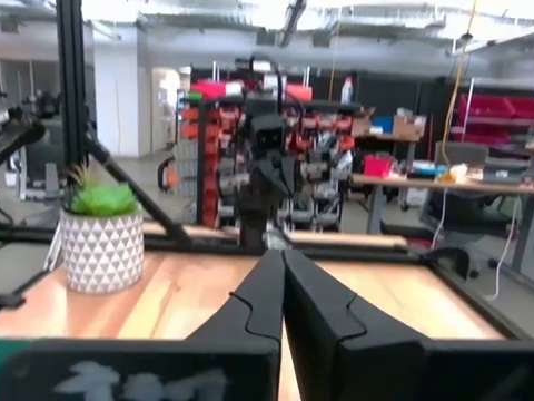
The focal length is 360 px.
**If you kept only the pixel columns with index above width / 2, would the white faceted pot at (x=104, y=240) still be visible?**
no

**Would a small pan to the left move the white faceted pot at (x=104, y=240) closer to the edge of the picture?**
no

